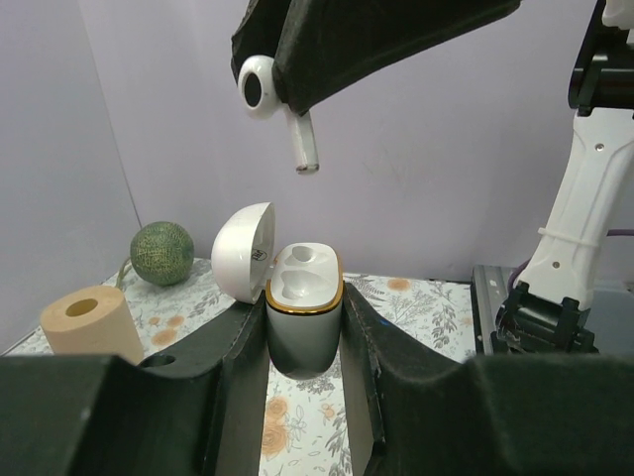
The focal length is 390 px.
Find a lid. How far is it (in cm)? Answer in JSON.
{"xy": [243, 245], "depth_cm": 10.5}
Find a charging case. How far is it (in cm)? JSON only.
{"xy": [300, 282], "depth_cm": 11.8}
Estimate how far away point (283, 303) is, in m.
0.107
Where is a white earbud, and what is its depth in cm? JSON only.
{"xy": [256, 86], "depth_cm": 9.2}
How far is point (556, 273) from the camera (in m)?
0.392
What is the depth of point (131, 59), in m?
0.736
